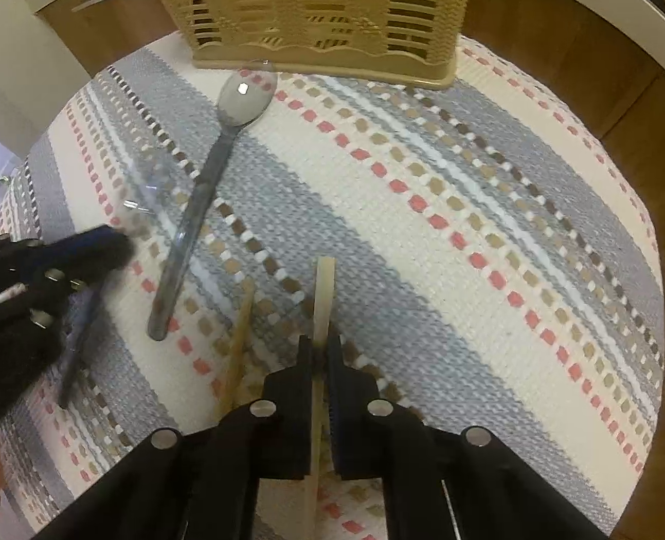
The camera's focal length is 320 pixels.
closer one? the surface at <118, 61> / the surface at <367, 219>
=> the surface at <367, 219>
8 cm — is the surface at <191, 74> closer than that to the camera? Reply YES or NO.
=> NO
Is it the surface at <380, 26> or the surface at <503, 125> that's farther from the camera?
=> the surface at <503, 125>
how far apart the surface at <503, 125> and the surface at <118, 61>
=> 33 cm
